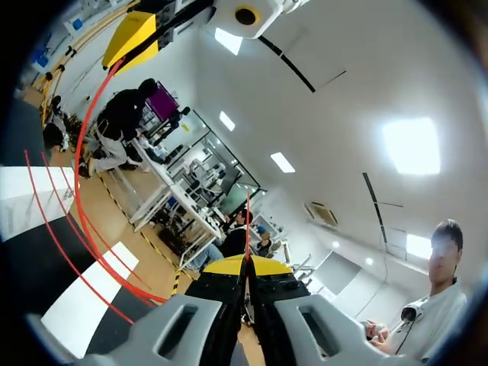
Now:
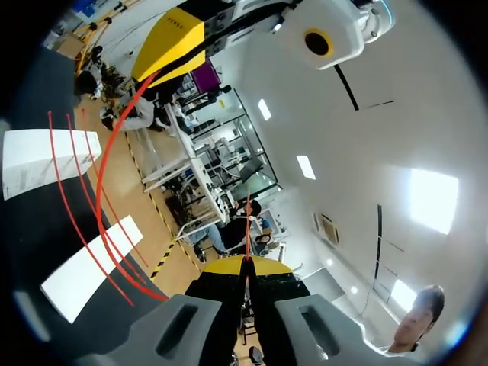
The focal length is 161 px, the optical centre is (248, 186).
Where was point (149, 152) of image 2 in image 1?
[128, 192]
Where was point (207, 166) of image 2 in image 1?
[187, 191]
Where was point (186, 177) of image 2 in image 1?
[171, 207]
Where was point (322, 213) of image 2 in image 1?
[312, 201]
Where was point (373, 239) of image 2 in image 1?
[369, 206]
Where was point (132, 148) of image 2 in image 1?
[111, 192]
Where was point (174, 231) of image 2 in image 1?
[175, 262]
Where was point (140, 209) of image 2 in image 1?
[136, 249]
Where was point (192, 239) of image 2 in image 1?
[195, 264]
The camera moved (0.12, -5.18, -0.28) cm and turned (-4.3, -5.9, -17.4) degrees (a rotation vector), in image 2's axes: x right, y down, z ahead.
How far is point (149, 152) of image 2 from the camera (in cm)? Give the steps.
Match in image 1: (128, 192)
Lens distortion: too large to triangulate
Depth by eye ≈ 213.2 cm
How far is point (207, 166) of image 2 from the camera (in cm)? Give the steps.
Match in image 1: (187, 191)
Lens distortion: small
With the camera's turn undone = (187, 191) rotated by (4.3, 5.9, 17.4) degrees = (208, 164)
Shift in y = 164 − 166 = -2 px, too small to triangulate
Depth by eye ≈ 290.2 cm
